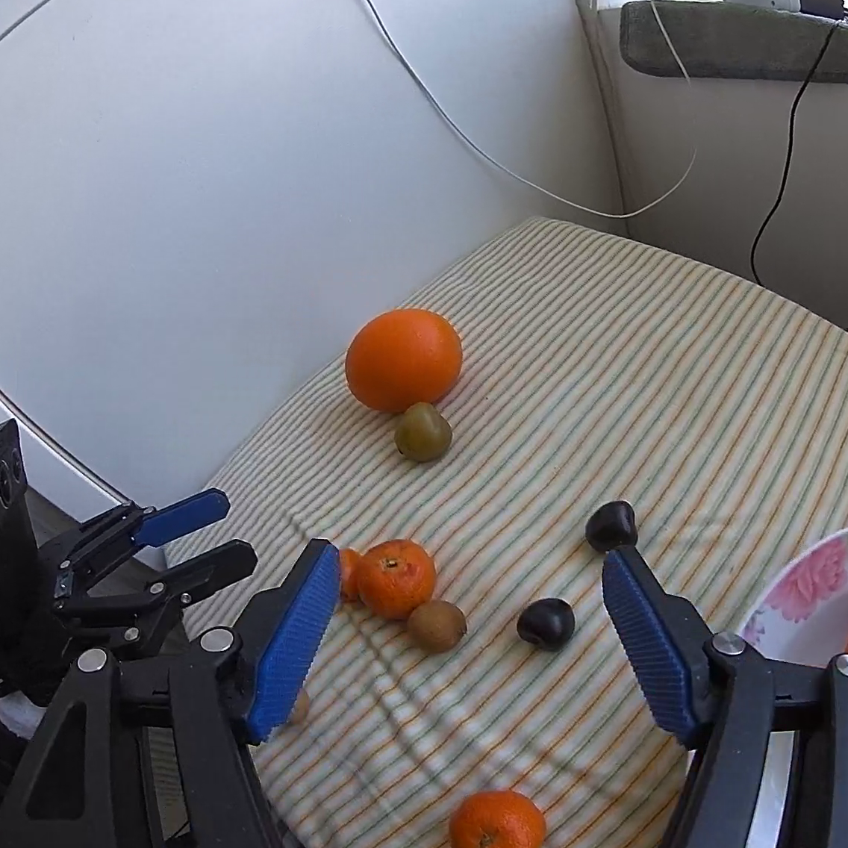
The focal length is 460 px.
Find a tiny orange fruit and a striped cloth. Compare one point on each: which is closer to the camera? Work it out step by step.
Tiny orange fruit: at (396, 574), depth ≈ 19.7 cm
Striped cloth: at (623, 369), depth ≈ 26.1 cm
Depths: 19.7 < 26.1
Closer: tiny orange fruit
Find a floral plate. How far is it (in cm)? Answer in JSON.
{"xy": [806, 614], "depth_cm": 13.1}
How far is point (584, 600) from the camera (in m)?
0.189
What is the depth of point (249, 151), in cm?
24.8
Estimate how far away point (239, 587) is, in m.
0.246
